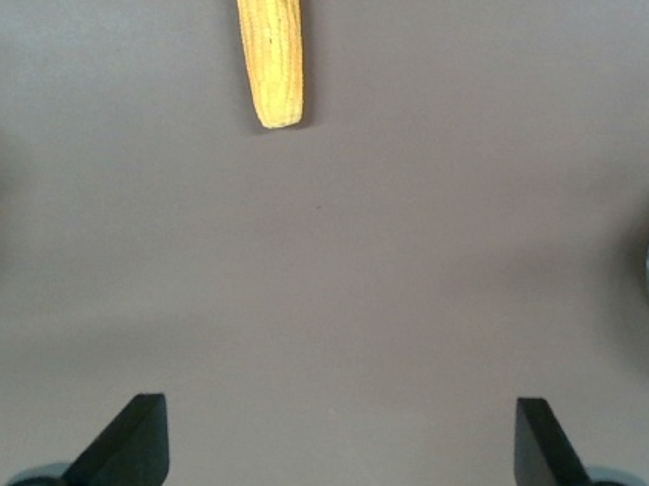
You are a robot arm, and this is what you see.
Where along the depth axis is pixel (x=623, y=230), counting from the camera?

about 54.2 centimetres

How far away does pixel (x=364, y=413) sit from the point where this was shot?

about 61.4 centimetres

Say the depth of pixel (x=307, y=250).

about 56.9 centimetres

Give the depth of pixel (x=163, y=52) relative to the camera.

about 52.7 centimetres

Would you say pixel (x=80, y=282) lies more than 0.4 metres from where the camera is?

yes

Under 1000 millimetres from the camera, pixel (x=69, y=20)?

yes

